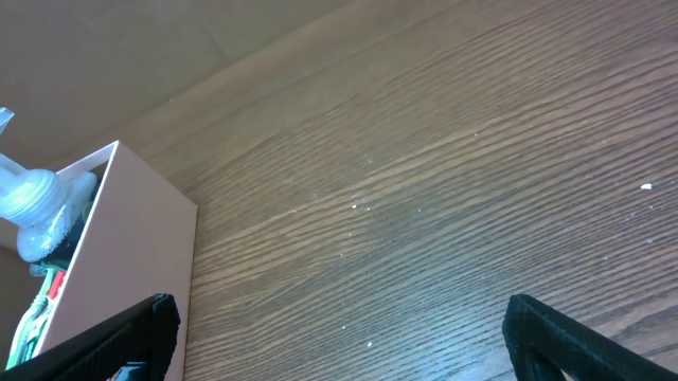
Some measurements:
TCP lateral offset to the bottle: left by 210 millimeters
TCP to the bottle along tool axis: 146 millimeters
